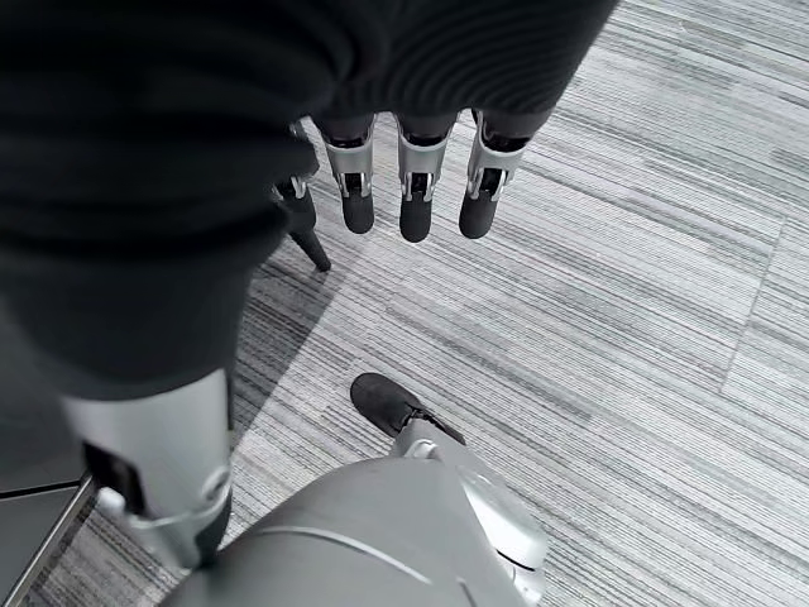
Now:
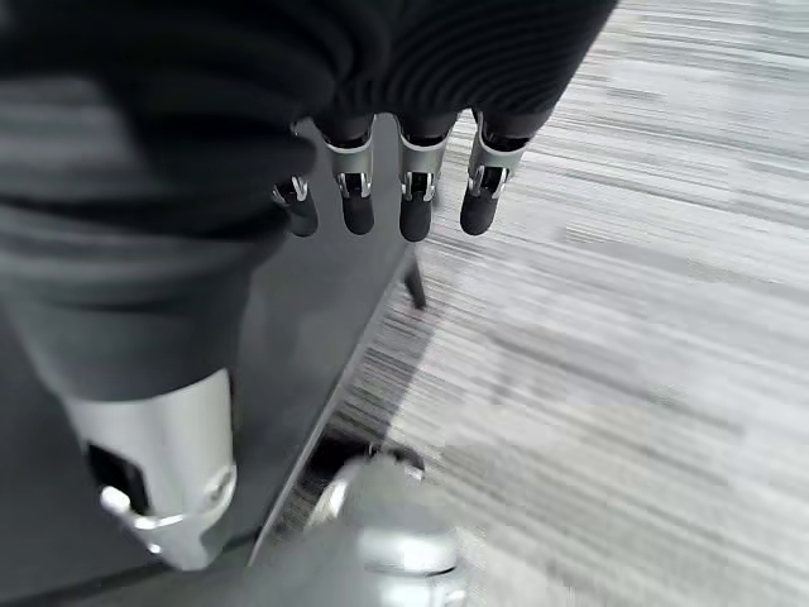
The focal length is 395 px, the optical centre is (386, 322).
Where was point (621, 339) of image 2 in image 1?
[500, 321]
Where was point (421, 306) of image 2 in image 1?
[326, 270]
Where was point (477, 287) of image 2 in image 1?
[378, 257]
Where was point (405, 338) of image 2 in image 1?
[304, 299]
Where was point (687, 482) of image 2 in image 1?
[533, 457]
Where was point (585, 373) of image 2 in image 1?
[463, 351]
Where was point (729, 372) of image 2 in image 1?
[588, 361]
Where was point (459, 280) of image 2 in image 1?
[367, 247]
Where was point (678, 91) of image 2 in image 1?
[599, 79]
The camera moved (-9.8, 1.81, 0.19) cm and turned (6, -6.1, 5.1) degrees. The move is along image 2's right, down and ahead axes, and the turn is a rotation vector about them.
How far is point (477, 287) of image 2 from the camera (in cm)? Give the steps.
Match in image 1: (378, 257)
Lens distortion: small
Without the rotation = (378, 257) rotated by (-6, 6.1, -5.1) degrees = (416, 298)
Parallax in x = 416 - 477 = -61 px
Pixels from centre = 416 - 386 = 30 px
Depth = (focal length * move right - pixels from centre * move ahead) / parallax = (395 * (-9.8) - 30 * 0.19) / (-61) = (-3871 - 5.7) / (-61) = -3876.7 / (-61) = 63.6 cm
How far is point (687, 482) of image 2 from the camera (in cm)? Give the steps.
Match in image 1: (533, 457)
Lens distortion: small
Without the rotation = (533, 457) rotated by (-6, 6.1, -5.1) degrees = (605, 496)
Parallax in x = 605 - 687 = -82 px
Pixels from centre = 605 - 386 = 219 px
Depth = (focal length * move right - pixels from centre * move ahead) / parallax = (395 * (-9.8) - 219 * 0.19) / (-82) = (-3871 - 41.61) / (-82) = -3912.61 / (-82) = 47.7 cm
